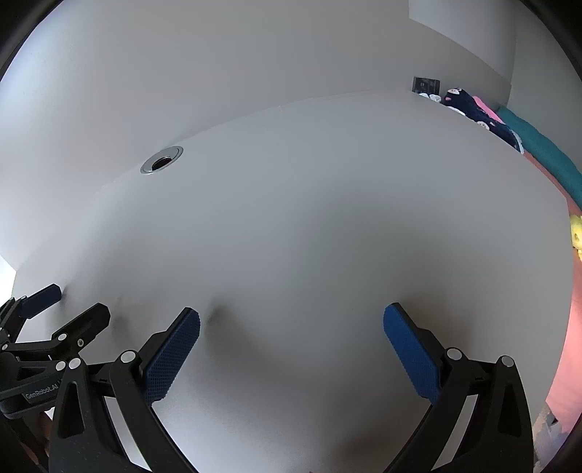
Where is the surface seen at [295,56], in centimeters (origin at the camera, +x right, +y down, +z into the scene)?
(0.8, -30.9, 26.9)

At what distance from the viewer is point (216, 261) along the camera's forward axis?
5.56 inches

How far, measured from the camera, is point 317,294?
12.2 centimetres

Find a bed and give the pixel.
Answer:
[546,153]

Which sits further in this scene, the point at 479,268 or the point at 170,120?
the point at 170,120

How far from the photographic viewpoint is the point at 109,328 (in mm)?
113

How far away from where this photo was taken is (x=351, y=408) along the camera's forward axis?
0.084m

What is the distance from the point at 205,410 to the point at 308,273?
0.322 feet

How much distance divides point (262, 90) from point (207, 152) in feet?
0.512

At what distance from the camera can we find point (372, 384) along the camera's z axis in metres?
0.090

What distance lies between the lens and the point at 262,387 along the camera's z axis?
0.094 meters

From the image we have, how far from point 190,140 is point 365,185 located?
0.799 ft

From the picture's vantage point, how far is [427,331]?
0.077m

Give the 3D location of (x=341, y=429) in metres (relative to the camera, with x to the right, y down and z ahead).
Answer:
(0.024, 0.087, 0.077)

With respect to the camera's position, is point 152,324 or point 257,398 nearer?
point 257,398

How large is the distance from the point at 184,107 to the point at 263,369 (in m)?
0.328

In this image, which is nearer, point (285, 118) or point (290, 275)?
point (290, 275)

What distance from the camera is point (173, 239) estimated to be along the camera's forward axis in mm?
156
